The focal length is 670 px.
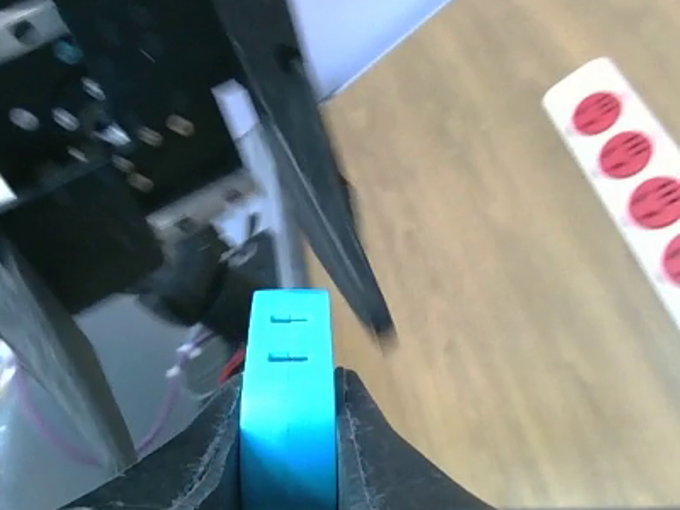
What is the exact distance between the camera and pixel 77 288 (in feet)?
0.71

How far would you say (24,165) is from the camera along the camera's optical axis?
202mm

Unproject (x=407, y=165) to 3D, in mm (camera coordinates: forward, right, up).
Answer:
(603, 59, 78)

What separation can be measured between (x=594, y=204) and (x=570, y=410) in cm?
14.2

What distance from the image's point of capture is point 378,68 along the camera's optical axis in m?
0.71

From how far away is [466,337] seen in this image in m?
0.47

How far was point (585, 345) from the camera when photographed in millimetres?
405

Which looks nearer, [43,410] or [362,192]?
[362,192]

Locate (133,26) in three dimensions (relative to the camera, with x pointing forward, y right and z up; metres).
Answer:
(0.192, -0.058, 0.064)

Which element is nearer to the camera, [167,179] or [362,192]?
[167,179]

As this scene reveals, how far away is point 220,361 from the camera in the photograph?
2.085 ft

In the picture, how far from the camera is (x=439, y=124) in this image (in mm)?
603

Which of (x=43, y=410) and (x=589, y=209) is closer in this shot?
(x=589, y=209)

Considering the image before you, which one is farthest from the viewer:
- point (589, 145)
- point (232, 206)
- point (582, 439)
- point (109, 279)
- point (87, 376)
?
point (589, 145)

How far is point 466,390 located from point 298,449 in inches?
13.81

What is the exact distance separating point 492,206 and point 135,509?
463 mm

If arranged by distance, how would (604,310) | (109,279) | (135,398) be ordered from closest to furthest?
(109,279), (604,310), (135,398)

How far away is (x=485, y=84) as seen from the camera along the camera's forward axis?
1.929 feet

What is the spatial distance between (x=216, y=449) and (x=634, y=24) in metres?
0.51

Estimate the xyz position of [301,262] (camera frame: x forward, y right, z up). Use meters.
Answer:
(0.635, -0.036, -0.008)

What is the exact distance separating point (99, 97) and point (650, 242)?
30.5 centimetres

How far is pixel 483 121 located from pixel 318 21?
26.2 centimetres

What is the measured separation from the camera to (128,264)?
222 mm
